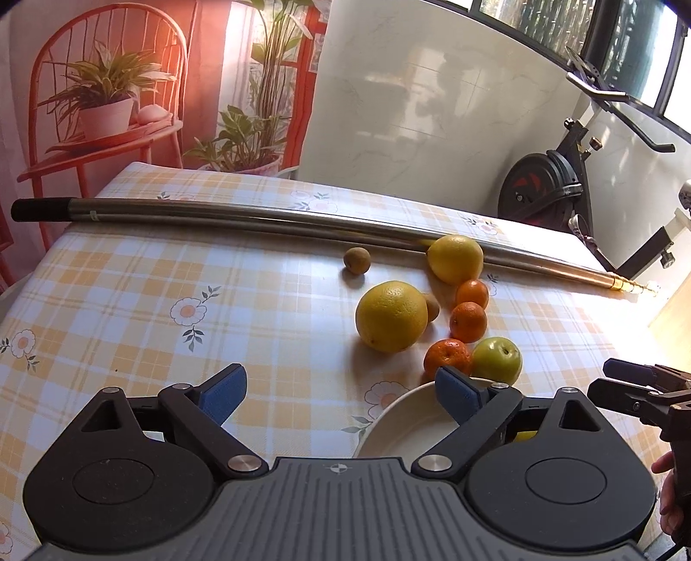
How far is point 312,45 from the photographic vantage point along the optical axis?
83.2cm

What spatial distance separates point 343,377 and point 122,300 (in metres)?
0.20

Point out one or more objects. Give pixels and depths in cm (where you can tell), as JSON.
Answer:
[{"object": "small brown fruit", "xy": [432, 307]}, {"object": "large yellow citrus", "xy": [392, 316], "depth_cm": 23.2}, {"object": "metal pole", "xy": [216, 214], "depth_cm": 32.1}, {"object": "checked table", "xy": [130, 302], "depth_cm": 24.0}]

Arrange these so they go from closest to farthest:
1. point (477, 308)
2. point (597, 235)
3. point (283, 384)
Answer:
point (283, 384) → point (477, 308) → point (597, 235)

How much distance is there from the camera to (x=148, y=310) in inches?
9.44

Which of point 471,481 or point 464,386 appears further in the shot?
point 464,386

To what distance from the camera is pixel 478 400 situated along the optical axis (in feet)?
0.32

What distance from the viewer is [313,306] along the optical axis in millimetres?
285

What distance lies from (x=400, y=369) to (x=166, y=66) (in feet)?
2.71

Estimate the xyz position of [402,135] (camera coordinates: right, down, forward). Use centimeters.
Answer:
(28.1, -70.1, 131.1)

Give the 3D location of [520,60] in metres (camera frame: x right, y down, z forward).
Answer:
(0.822, -1.052, 1.008)

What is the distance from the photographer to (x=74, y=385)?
0.17 meters

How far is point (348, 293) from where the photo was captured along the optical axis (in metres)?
0.30

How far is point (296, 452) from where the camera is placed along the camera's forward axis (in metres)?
0.19

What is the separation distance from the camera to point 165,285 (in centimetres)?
26.3

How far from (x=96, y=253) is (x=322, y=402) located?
0.897 ft

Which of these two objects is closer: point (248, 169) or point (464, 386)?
point (464, 386)
